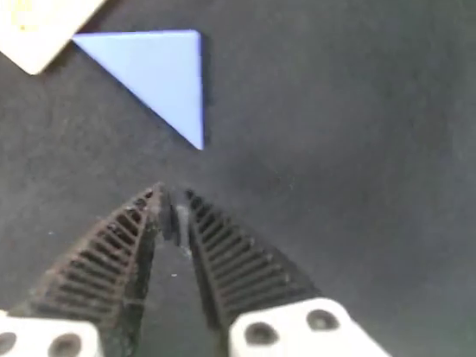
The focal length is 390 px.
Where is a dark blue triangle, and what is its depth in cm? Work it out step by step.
Pixel: (157, 63)
Edges: (136, 94), (192, 30)
Size in the image = sqrt((192 - 136)**2 + (94 - 30)**2) = 85 px
True size ~ 3.4 cm
Distance from the camera = focal length * true size / size in the image = 390 * 3.4 / 85 = 15.6 cm
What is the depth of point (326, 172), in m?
0.188
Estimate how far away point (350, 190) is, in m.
0.193
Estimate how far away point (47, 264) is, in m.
0.180
